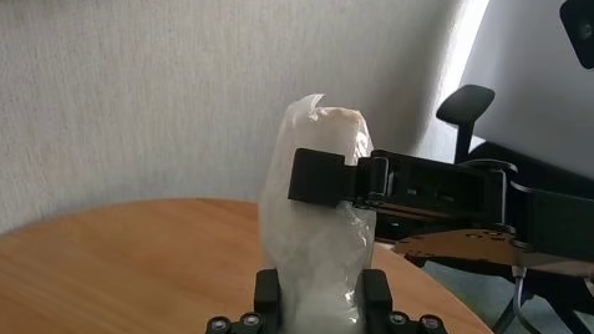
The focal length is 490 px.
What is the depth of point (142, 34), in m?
0.529
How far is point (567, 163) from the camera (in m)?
1.179
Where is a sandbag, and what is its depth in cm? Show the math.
Position in the image: (321, 256)
Edge pixels: (260, 234), (372, 234)
Span in pixels = 372 - 260 = 112 px
Real span ≈ 3.9 cm
Depth = focal length * real span / span in pixels = 490 * 3.9 / 112 = 17.1 cm
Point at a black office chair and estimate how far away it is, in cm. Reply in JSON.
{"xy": [466, 112], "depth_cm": 111.7}
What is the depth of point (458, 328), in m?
0.422
